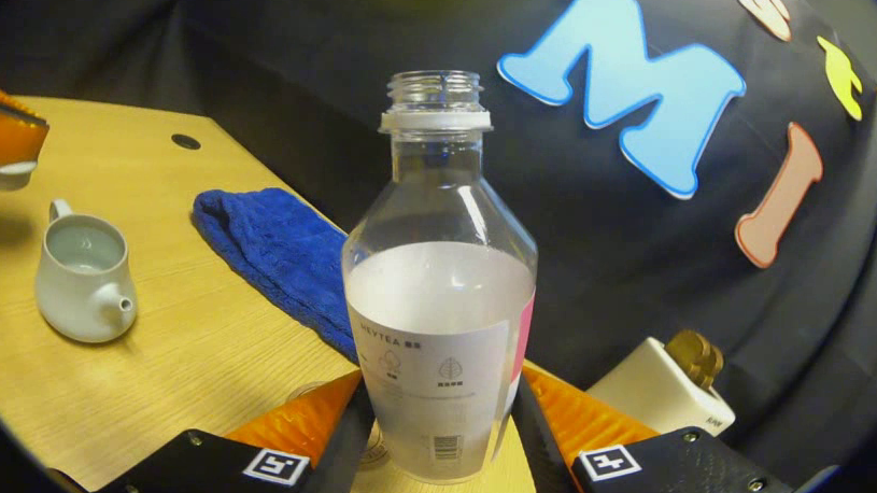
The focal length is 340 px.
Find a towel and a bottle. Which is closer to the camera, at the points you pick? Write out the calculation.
Towel: at (277, 241), depth ≈ 36.8 cm
Bottle: at (439, 252), depth ≈ 8.2 cm
Depths: 8.2 < 36.8
Answer: bottle
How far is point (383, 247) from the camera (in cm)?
8.6
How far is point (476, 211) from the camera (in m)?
0.088
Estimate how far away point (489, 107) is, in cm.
48.3
